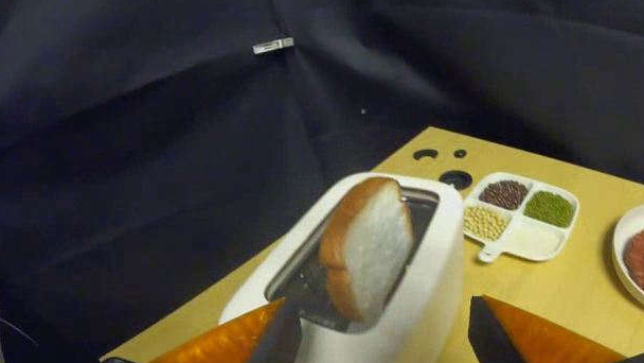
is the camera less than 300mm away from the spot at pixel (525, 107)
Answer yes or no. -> No
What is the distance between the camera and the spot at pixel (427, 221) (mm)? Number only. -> 257
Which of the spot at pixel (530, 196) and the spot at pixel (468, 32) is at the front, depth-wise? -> spot at pixel (530, 196)
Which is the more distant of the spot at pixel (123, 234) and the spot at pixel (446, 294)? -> spot at pixel (123, 234)
